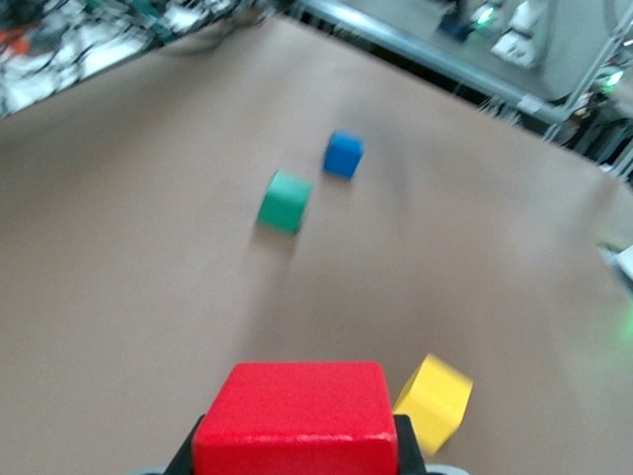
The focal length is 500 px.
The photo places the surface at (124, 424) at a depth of 14 in.
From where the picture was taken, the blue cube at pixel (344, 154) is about 30 in away.
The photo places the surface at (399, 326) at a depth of 22 in.
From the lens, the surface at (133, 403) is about 15 in away.
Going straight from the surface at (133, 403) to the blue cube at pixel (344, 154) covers 20 in.
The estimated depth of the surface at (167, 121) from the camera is 29 in.
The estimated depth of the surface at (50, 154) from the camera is 23 in.
